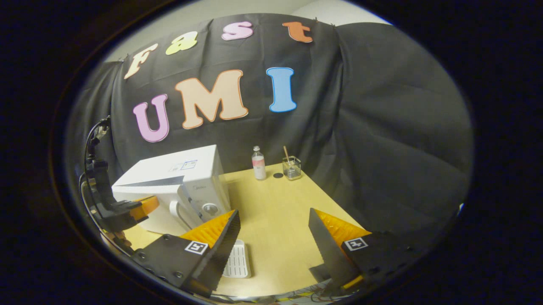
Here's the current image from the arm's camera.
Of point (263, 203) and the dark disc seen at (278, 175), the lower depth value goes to point (263, 203).
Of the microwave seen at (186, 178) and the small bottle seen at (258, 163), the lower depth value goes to the microwave.
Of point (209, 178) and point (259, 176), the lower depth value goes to point (209, 178).
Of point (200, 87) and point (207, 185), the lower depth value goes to point (207, 185).
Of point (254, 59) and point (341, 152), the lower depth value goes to point (254, 59).
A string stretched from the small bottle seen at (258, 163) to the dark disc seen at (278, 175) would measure 0.144 m.
